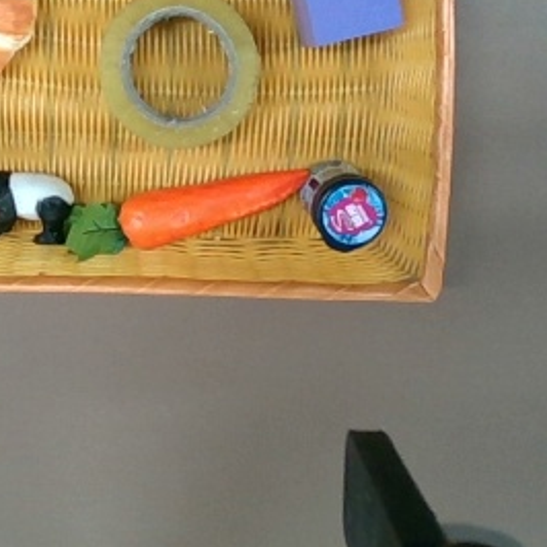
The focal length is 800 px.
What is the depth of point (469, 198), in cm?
61.2
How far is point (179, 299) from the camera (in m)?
0.63
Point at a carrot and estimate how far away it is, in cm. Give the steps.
Pixel: (157, 219)
Edge pixels: (122, 227), (302, 182)
Span in the image = sqrt((302 - 122)**2 + (227 - 182)**2) = 186 px
Physical span ~ 13.7 cm
Distance = focal length * physical span / span in the image = 800 * 13.7 / 186 = 58.9 cm
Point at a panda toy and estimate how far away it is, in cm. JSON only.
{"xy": [42, 198], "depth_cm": 58.3}
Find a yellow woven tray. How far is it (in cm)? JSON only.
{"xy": [367, 101], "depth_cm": 59.6}
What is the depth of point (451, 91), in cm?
53.2
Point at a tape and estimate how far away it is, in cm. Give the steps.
Pixel: (169, 3)
Edge pixels: (101, 66), (260, 66)
Span in the image = 260 - 101 = 159 px
Physical span ~ 10.9 cm
Distance = focal length * physical span / span in the image = 800 * 10.9 / 159 = 54.8 cm
